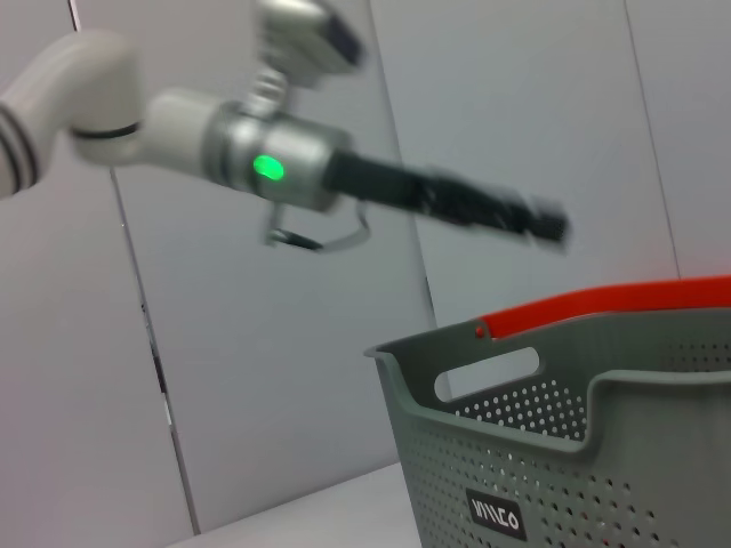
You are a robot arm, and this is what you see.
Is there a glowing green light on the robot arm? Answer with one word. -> Yes
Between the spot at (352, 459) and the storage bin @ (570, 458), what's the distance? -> 0.586 meters
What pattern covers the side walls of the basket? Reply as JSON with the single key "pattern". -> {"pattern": "rows of small round holes"}
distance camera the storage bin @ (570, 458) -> 0.332 meters
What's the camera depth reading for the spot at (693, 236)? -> 0.565 meters
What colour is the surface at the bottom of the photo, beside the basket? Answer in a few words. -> A plain white surface
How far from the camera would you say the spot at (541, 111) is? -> 0.688 meters
